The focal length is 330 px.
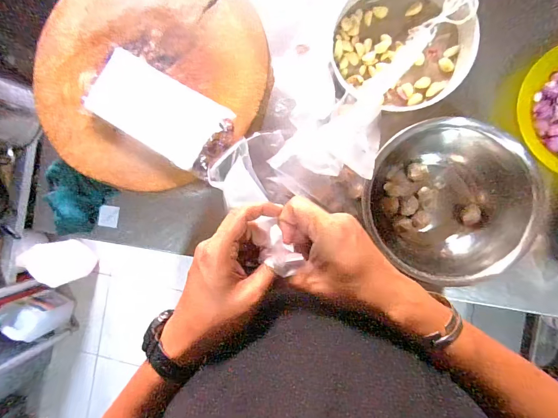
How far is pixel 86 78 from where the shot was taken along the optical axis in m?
0.512

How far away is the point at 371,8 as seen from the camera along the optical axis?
562 millimetres

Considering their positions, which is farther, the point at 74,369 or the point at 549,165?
the point at 74,369

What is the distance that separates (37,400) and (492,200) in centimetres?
182.3

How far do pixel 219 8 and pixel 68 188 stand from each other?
16.63 inches

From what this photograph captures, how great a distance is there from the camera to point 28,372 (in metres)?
1.285

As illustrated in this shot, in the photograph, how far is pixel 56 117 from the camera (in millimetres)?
519

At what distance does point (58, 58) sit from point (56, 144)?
0.460 ft

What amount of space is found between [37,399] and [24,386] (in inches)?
5.11

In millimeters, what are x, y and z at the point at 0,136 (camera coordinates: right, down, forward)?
(-960, -252, 1064)

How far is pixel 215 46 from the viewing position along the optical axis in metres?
0.516

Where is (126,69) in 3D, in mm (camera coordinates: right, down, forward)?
(-245, -224, 510)

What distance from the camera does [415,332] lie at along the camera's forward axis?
308 mm

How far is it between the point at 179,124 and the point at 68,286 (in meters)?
1.282

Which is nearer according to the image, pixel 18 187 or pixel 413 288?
pixel 413 288

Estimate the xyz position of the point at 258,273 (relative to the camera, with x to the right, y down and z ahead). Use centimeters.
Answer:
(-2.1, 6.2, 31.5)

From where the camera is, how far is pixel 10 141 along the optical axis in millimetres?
1099

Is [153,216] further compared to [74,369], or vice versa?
[74,369]

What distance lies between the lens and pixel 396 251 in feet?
1.820

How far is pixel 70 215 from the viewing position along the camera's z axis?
0.613m

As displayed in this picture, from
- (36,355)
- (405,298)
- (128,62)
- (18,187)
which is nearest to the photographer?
(405,298)

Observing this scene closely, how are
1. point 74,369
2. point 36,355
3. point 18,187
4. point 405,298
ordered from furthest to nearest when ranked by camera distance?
point 74,369
point 36,355
point 18,187
point 405,298

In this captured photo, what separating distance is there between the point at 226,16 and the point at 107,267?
1.346 metres
